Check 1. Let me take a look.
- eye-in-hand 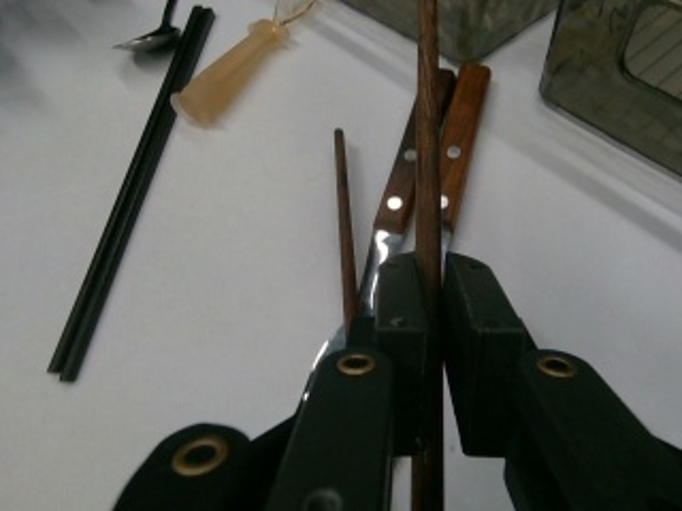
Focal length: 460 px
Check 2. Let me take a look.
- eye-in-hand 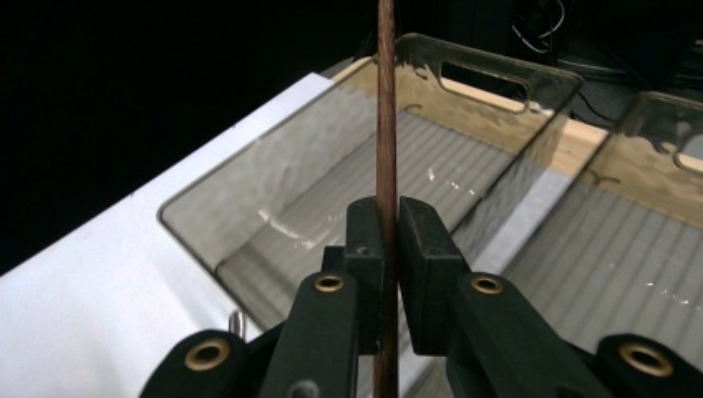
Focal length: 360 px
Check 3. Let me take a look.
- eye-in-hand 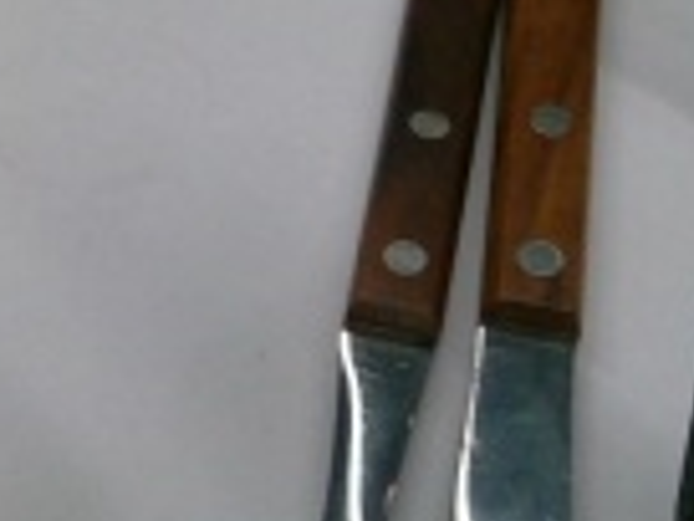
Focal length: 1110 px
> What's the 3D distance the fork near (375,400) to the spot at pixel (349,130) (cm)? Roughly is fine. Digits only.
5
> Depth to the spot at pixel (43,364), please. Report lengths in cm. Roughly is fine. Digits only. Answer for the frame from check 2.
25
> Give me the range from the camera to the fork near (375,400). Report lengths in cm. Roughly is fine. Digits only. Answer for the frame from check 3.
15
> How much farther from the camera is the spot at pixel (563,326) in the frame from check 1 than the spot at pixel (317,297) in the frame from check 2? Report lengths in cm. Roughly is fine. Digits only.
9
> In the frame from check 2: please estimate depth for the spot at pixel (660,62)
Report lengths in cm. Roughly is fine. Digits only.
115
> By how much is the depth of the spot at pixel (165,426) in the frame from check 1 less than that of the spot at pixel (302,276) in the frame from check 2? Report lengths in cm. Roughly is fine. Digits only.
10
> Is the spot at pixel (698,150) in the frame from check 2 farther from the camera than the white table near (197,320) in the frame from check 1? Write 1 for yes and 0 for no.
1
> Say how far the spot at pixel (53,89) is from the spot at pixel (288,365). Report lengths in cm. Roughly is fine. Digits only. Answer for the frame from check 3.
7
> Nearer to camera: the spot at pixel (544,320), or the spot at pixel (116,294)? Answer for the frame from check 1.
spot at pixel (544,320)
